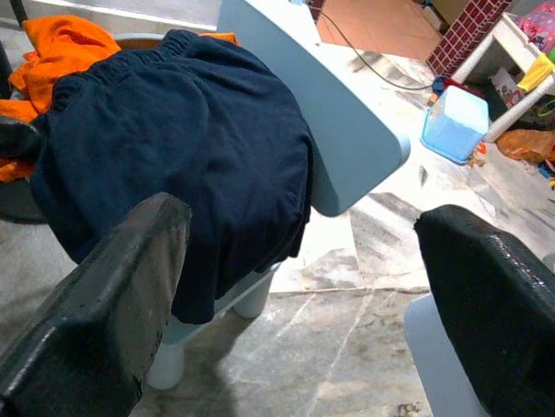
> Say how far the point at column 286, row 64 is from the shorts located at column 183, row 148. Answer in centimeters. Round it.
25
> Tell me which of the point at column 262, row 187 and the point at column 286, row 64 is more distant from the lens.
point at column 286, row 64
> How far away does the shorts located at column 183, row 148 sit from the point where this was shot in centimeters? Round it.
34
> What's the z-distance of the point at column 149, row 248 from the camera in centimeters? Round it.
7
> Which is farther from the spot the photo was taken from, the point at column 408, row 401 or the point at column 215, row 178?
point at column 408, row 401
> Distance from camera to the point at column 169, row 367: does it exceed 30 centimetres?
Yes
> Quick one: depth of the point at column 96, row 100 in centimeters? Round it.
33
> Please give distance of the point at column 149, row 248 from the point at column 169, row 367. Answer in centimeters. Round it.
72
